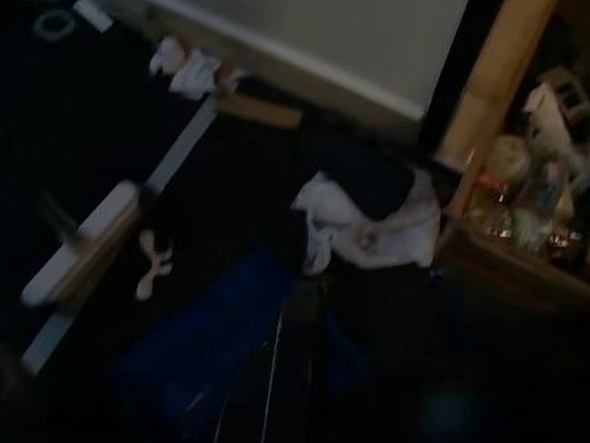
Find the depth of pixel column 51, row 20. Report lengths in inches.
about 34.3 in

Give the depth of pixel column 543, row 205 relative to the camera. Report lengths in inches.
about 25.8 in

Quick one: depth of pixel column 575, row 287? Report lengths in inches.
about 21.9 in

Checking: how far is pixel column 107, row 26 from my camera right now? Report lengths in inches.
about 33.9 in

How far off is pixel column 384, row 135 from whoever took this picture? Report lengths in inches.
about 30.5 in

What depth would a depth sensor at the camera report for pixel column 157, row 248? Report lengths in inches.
about 29.0 in

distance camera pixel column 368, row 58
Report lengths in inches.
about 26.3 in

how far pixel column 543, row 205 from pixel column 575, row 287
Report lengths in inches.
about 5.3 in

